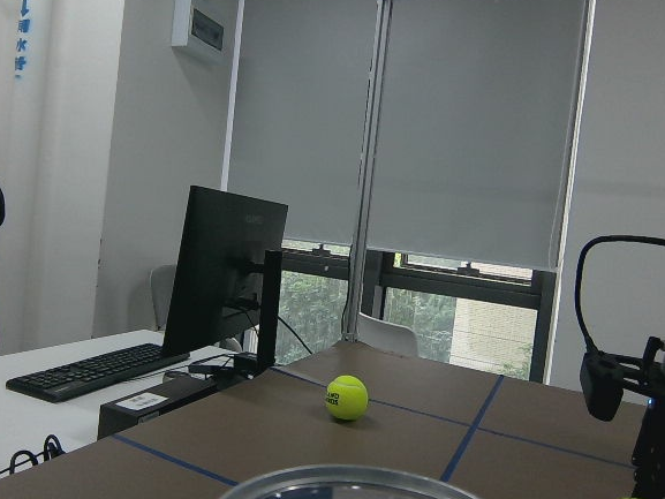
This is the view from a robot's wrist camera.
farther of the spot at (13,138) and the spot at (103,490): spot at (13,138)
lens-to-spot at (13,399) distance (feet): 3.3
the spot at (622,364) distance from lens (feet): 1.6
